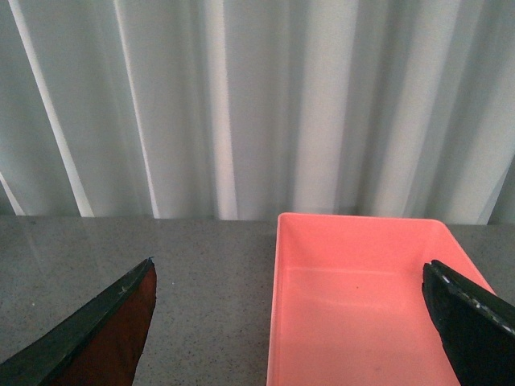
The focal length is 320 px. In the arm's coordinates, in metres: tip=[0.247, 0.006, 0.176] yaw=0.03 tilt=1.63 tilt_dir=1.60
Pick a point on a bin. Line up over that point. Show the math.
Bin: at (361, 305)
Where the gripper would land: below the picture
Gap right in the picture ≈ 0.136 m
Gap up in the picture ≈ 0.266 m
Picture right, in the arm's axes = (cos(yaw), sin(yaw)) = (cos(0.03), sin(0.03)) = (1.000, 0.030)
Picture up, in the arm's axes = (-sin(yaw), cos(yaw)) = (-0.030, 1.000)
Move = gap right × picture right + gap up × picture up = 0.136 × (1.000, 0.030) + 0.266 × (-0.030, 1.000) = (0.128, 0.270) m
Goal = tip + move = (0.247, 0.006) + (0.128, 0.270) = (0.375, 0.276) m
Distance to move = √(0.128² + 0.270²) = 0.299 m
Lined up before the move (within 0.02 m)? 0.299 ≥ 0.02, so no
